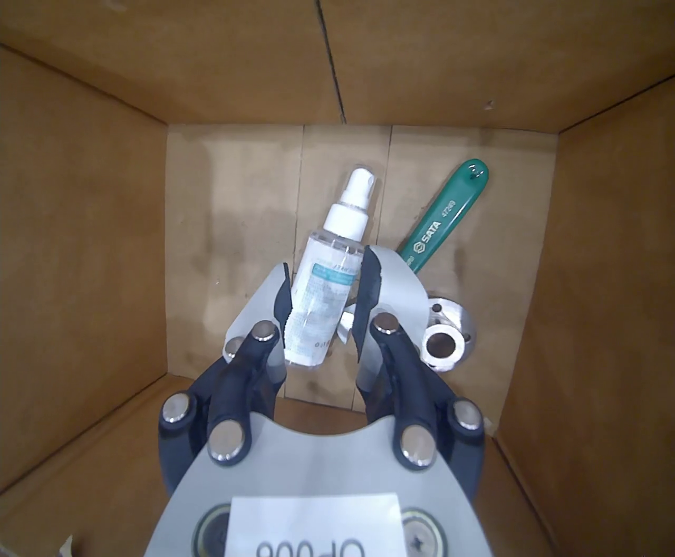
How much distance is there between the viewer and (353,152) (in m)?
0.18

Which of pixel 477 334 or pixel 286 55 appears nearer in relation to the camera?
pixel 286 55

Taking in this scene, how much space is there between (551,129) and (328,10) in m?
0.15

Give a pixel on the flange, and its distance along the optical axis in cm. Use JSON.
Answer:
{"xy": [444, 338], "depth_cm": 16.5}

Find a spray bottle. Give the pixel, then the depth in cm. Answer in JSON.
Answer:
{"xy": [344, 215], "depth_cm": 15.8}

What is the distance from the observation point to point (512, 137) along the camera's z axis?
0.513 feet

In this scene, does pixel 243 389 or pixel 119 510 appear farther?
pixel 119 510

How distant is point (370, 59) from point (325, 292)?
12.0 cm

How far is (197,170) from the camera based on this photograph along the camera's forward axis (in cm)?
20.0

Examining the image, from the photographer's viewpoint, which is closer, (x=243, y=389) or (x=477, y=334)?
(x=243, y=389)

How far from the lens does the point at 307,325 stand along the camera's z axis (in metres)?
0.16

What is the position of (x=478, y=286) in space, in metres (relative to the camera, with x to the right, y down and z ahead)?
(0.108, 0.011, 0.175)

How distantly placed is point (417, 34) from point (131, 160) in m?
0.19

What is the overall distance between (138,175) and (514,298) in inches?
11.26

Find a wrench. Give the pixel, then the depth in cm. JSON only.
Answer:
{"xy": [444, 215], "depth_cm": 16.3}

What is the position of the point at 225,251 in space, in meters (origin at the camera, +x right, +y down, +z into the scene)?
(-0.082, -0.015, 0.207)

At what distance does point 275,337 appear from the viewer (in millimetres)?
87

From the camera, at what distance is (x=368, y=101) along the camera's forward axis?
0.14 m

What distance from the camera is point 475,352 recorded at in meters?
0.18

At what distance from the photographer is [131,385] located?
0.638 ft
